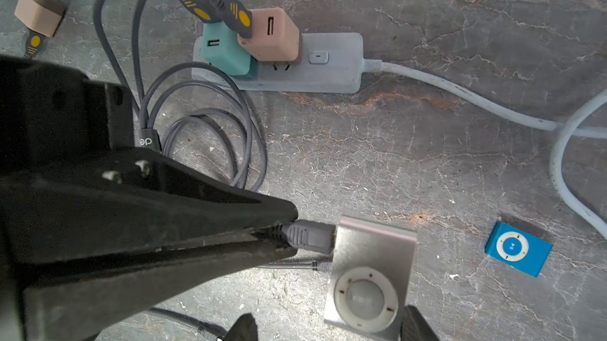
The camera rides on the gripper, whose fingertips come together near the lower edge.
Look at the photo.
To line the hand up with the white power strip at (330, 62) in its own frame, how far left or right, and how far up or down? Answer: right: 0.5 cm and up: 7.6 cm
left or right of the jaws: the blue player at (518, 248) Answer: right
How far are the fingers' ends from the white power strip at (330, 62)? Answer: 20.8 cm
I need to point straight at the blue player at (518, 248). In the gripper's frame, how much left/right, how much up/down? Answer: right: 15.7 cm and down: 4.8 cm
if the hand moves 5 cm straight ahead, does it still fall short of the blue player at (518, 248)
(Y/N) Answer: Y
